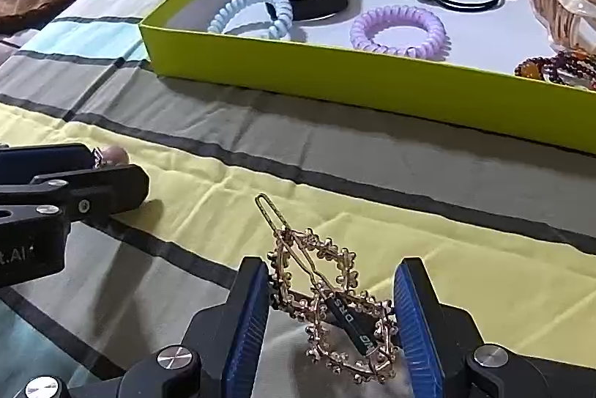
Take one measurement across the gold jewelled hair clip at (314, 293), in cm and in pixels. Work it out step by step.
Actual size ~ 2.4 cm
Edge pixels: (288, 314), (355, 263)
Size in the image = sqrt((355 - 288)**2 + (314 - 263)**2) = 84 px
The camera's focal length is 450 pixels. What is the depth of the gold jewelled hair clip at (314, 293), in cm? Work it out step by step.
Distance from the camera = focal length * actual size / size in the image = 450 * 2.4 / 84 = 12.9 cm
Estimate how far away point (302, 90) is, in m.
0.213
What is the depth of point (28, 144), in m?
0.224
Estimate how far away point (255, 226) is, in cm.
16.9
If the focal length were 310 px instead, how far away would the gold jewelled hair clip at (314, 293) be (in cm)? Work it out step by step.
Distance from the camera = focal length * actual size / size in the image = 310 * 2.4 / 84 = 8.9 cm
